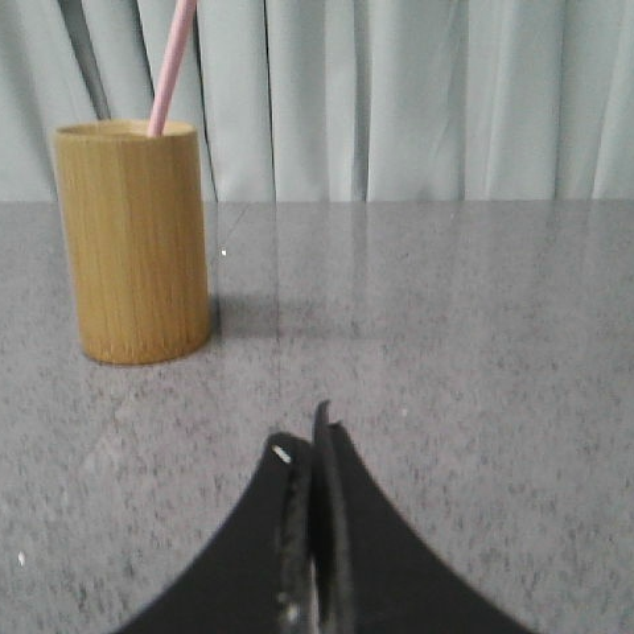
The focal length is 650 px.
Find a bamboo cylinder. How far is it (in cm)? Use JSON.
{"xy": [130, 185], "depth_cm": 34.5}
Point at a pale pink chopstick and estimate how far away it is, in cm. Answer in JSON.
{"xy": [167, 89], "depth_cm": 33.4}
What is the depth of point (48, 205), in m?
0.78
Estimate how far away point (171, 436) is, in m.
0.31
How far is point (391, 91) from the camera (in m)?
0.70
